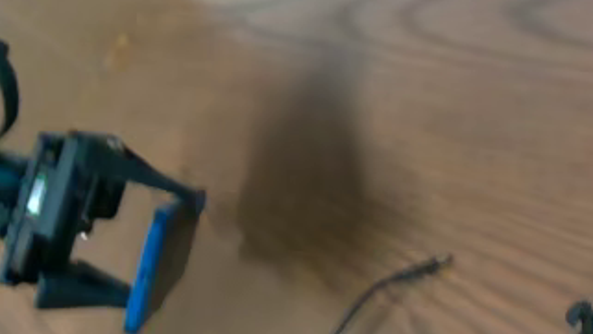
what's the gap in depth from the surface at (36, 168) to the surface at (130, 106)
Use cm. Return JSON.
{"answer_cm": 48}

